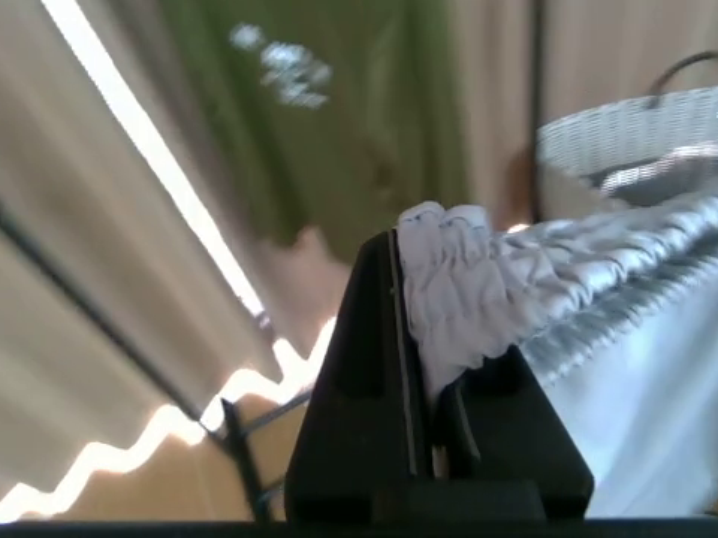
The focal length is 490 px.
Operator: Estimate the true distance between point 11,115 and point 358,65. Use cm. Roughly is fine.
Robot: 51 centimetres
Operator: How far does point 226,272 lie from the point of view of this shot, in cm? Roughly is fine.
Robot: 96 centimetres
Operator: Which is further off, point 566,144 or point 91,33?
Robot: point 566,144
